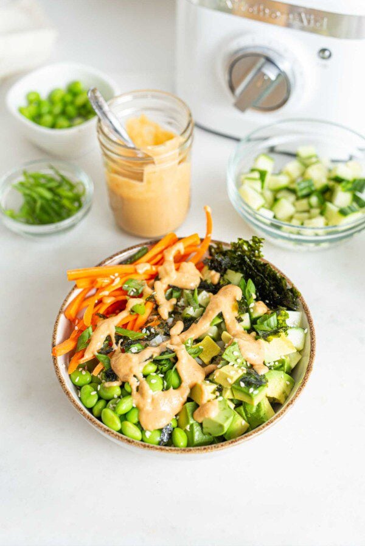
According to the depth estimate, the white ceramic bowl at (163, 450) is 536 mm from the camera.
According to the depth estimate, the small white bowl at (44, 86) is 772 mm from the camera.
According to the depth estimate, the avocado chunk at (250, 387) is 555 mm from the camera.
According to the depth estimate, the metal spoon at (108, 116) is 642 mm from the camera.
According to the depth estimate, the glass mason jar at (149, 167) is 644 mm from the camera.
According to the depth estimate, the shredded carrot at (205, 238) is 632 mm from the camera.
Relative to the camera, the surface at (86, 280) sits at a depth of 616 mm.
